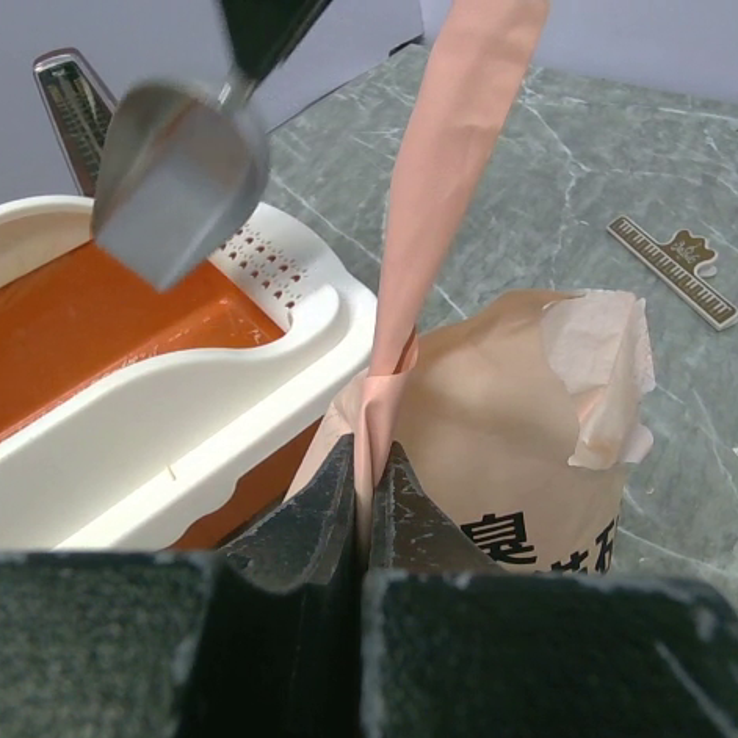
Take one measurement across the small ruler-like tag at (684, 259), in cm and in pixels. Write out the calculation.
True span ≈ 4.8 cm
Endpoints: (665, 281), (704, 238)
Span in the image = √((704 - 665)² + (281 - 238)²) = 58 px
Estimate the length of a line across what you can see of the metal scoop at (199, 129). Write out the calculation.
True span ≈ 7.4 cm
Endpoints: (121, 102), (269, 153)
Span in the image = √((269 - 121)² + (153 - 102)²) = 157 px
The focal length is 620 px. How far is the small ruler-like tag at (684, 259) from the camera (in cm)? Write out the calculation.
Depth = focal length · true span / span in the image = 620 · 4.8 / 58 = 51.3 cm
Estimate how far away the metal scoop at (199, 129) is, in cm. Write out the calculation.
Depth = focal length · true span / span in the image = 620 · 7.4 / 157 = 29.2 cm
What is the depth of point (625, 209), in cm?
57.4
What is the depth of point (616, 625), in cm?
3.2
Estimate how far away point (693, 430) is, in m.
0.414
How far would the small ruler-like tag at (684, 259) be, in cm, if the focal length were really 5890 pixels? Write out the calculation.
Depth = focal length · true span / span in the image = 5890 · 4.8 / 58 = 487.4 cm
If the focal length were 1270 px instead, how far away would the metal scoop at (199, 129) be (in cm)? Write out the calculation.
Depth = focal length · true span / span in the image = 1270 · 7.4 / 157 = 59.9 cm
